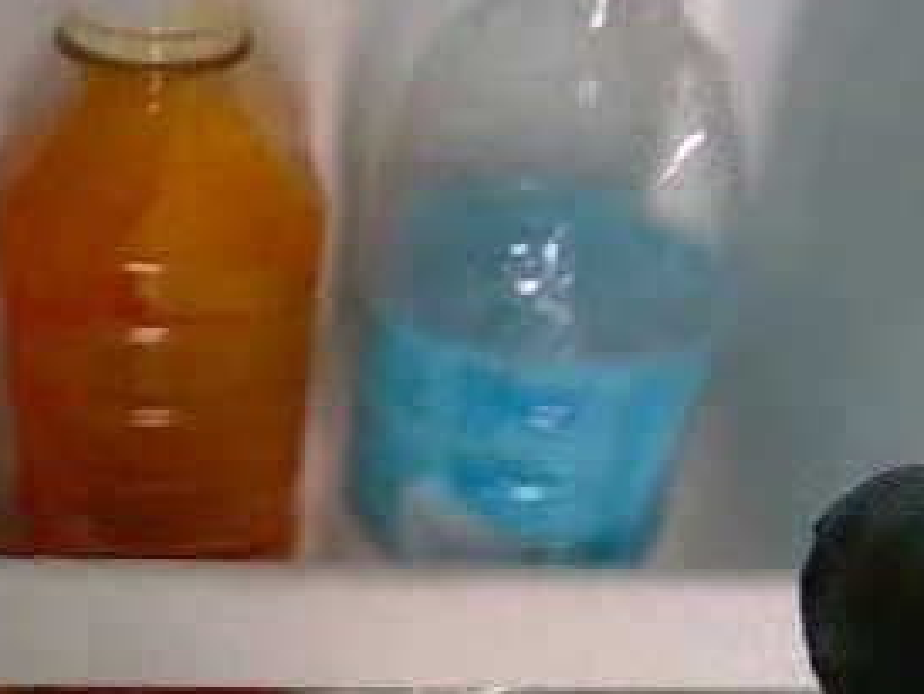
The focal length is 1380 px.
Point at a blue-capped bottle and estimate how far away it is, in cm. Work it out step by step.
Location: (556, 187)
Opposite edges: (378, 176), (739, 210)
Span in pixels = √((739 − 378)² + (210 − 176)²) = 363 px
True span ≈ 6.5 cm
Distance from the camera = focal length × true span ÷ span in pixels = 1380 × 6.5 ÷ 363 = 24.7 cm
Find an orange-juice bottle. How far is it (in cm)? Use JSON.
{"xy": [157, 221], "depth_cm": 24.3}
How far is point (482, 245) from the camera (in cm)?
23.8
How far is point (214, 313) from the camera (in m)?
0.25
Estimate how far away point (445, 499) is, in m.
0.27
